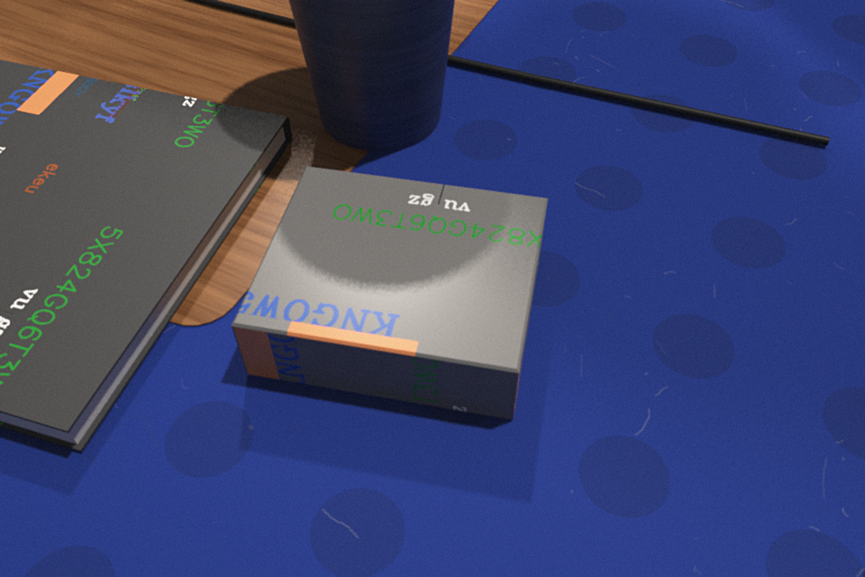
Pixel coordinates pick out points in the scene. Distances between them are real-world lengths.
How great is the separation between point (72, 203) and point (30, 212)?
0.01 m

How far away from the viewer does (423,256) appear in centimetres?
25.2

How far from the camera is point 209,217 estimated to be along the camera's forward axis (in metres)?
0.28

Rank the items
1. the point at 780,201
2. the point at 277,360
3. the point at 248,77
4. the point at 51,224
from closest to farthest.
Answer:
the point at 277,360
the point at 51,224
the point at 780,201
the point at 248,77

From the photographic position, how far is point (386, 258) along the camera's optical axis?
9.91 inches

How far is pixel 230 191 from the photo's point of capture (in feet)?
0.96

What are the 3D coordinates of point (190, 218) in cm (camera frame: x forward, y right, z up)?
(28.3, -8.5, 2.5)

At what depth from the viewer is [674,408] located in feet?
0.81

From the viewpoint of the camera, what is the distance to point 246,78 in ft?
1.17

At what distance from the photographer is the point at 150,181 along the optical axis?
0.971 feet

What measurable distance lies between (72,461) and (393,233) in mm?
117

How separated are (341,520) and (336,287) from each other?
6.8 centimetres

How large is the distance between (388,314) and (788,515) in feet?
0.41

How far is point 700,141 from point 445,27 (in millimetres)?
115

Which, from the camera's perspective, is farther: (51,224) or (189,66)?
(189,66)

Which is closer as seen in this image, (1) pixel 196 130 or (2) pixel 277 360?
(2) pixel 277 360

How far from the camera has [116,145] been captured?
31.0cm

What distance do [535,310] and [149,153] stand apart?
158 mm

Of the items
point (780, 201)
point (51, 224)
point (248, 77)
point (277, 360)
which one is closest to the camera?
point (277, 360)

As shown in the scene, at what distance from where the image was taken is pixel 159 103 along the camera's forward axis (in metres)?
0.33

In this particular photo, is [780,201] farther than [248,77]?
No

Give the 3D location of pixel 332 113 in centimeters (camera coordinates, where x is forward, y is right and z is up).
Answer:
(31.6, -3.9, 6.9)

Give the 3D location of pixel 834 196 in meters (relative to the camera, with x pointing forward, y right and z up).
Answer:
(0.306, 0.153, 0.035)
